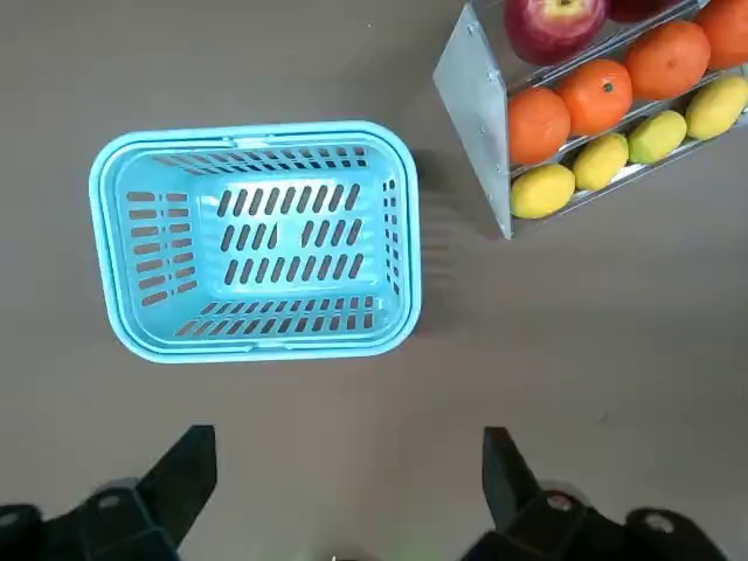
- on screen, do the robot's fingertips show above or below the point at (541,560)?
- above
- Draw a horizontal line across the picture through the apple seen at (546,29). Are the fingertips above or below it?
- below
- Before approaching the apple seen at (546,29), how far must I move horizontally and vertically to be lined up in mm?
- 136 millimeters to the right, 223 millimeters up
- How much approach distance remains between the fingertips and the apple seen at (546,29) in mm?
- 222 millimeters
